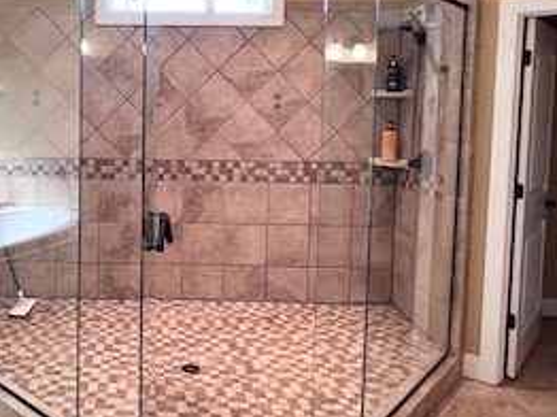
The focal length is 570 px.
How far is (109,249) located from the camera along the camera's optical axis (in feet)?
11.1

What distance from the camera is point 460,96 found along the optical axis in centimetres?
330

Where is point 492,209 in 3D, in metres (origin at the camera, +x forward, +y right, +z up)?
(3.28, 1.01, 0.03)

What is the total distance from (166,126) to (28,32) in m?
1.15

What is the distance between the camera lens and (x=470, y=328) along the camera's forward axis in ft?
11.4

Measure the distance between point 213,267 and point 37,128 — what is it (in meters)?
1.55

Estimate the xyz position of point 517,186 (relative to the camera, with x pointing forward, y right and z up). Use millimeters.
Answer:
(3267, 1132, 149)

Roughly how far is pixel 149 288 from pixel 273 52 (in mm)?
1787

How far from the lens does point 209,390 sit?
289cm

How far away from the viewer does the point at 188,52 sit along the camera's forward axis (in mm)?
3621

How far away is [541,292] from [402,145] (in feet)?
4.50

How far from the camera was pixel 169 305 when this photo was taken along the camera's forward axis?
3.88 m

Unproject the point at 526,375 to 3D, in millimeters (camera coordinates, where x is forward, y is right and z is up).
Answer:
(3652, 1234, -843)

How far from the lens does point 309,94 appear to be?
384 centimetres

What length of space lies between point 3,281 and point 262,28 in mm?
2265

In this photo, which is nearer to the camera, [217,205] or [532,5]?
[532,5]

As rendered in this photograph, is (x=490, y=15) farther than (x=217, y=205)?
No

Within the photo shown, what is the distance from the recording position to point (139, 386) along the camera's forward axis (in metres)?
2.72

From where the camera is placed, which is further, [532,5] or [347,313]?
[347,313]

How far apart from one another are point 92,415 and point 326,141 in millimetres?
2242

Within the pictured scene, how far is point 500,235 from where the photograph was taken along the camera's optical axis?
3.29 m
